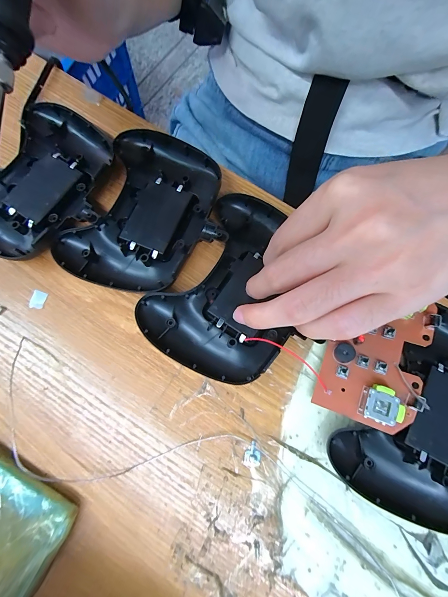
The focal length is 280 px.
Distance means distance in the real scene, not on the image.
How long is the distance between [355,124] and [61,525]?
37.7 centimetres

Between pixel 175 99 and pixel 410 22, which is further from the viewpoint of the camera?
pixel 175 99

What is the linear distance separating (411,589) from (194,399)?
161 mm

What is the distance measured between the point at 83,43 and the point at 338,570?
0.365 meters

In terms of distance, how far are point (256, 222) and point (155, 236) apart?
75 millimetres

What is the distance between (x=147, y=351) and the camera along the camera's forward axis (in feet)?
0.619

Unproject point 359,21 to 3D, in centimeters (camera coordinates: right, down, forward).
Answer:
(9.3, -19.0, 19.1)

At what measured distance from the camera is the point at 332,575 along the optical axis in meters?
0.158

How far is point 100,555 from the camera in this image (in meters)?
0.161

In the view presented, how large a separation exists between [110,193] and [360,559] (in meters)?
0.293

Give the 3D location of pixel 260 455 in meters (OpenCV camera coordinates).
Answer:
(0.023, 0.098, 0.174)

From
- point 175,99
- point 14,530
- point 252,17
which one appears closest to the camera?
point 14,530

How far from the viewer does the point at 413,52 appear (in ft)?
0.643

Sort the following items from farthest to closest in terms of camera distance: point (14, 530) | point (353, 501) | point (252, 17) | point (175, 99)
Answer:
point (175, 99) → point (252, 17) → point (353, 501) → point (14, 530)

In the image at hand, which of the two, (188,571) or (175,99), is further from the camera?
(175,99)

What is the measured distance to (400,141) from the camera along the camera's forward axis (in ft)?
0.930

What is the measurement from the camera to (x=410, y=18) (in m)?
0.181

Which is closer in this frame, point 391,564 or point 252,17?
point 391,564

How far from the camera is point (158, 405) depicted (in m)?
0.181

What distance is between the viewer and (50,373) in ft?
0.606

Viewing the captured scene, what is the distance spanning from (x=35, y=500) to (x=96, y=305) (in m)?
0.118

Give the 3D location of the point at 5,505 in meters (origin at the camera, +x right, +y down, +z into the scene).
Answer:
(-0.120, 0.114, 0.152)

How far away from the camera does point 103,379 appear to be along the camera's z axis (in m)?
0.184
